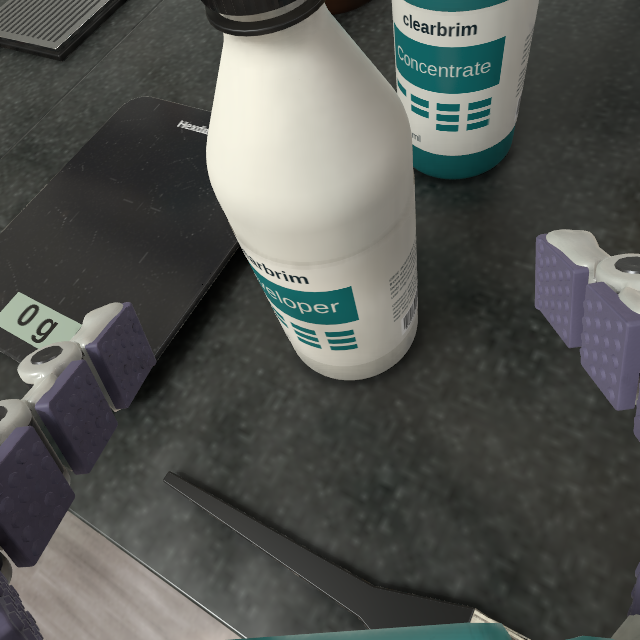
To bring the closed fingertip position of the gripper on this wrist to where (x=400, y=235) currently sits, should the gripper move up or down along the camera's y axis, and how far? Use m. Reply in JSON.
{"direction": "up", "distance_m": 0.026}

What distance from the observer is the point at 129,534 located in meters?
0.252

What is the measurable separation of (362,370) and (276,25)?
0.549 feet

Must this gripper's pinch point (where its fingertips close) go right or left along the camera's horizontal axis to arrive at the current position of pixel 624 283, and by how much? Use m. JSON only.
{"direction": "right", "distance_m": 0.061}

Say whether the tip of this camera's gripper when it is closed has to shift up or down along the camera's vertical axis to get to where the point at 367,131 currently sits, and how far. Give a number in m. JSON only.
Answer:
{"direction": "up", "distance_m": 0.050}

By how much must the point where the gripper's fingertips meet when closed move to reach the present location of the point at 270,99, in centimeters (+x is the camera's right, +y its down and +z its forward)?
(-1.7, -5.5, -1.2)

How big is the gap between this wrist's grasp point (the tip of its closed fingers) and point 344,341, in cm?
7.8

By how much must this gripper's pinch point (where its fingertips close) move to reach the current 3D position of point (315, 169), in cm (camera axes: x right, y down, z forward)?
(-0.4, -3.9, -0.2)

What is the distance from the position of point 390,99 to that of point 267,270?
0.238 feet

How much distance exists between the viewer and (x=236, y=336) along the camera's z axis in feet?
0.977

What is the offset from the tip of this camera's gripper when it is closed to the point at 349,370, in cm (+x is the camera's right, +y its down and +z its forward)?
(1.2, 3.1, 10.5)

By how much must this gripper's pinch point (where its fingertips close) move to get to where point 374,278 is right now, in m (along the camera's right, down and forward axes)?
(0.018, -0.011, 0.042)

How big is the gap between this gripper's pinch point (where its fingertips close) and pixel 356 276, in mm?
39

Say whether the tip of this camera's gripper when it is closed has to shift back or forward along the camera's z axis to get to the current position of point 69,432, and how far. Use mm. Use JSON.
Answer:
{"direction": "back", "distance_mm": 33}

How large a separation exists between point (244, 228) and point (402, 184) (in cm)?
5.5

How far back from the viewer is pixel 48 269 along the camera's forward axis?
0.327m

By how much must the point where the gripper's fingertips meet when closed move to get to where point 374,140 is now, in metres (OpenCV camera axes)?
(0.013, -0.048, 0.001)

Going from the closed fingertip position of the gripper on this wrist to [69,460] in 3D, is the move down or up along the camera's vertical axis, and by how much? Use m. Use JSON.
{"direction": "down", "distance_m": 0.038}

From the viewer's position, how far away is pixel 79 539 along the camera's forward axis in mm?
1153

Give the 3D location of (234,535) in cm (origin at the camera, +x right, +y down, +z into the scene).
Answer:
(-4.1, 10.3, 24.3)
